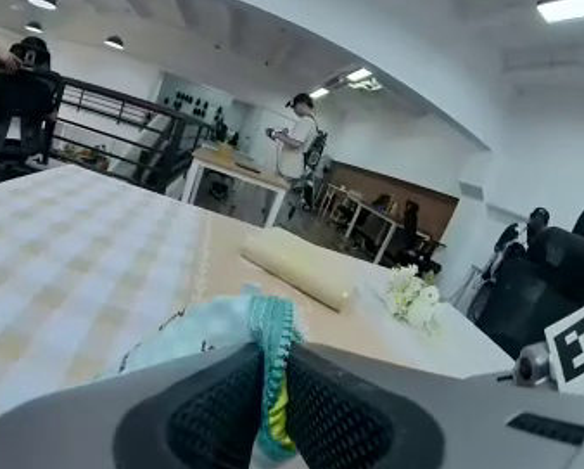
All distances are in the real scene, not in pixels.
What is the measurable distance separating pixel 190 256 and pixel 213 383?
1.261ft

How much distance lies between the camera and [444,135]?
151.81 inches

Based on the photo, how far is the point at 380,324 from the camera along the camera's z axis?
490mm

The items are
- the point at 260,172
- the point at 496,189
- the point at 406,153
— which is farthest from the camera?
the point at 406,153

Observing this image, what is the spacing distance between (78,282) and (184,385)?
282 millimetres

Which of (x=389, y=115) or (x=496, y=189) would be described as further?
(x=389, y=115)

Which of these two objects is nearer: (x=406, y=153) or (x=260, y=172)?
(x=260, y=172)

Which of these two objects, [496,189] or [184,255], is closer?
[184,255]

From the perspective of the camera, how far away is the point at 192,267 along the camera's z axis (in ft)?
1.333

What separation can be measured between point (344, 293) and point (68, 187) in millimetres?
600

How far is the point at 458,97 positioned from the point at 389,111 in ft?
8.100

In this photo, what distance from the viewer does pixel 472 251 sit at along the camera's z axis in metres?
3.142

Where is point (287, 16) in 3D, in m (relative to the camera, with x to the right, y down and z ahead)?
(-0.001, -2.049, 2.011)

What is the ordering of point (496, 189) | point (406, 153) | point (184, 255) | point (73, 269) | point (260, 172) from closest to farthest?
point (73, 269), point (184, 255), point (260, 172), point (496, 189), point (406, 153)

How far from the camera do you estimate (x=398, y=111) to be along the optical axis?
4828mm

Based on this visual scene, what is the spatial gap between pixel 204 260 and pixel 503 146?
4135 mm

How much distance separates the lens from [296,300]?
44.7cm

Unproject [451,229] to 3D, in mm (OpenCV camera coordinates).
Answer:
(2304, -55, 3510)

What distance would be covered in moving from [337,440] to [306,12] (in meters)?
2.933

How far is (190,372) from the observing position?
81mm

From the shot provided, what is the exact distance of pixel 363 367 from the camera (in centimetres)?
8.8

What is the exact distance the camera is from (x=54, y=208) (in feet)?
1.145

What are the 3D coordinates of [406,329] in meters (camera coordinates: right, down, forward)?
(0.236, 0.195, 0.506)
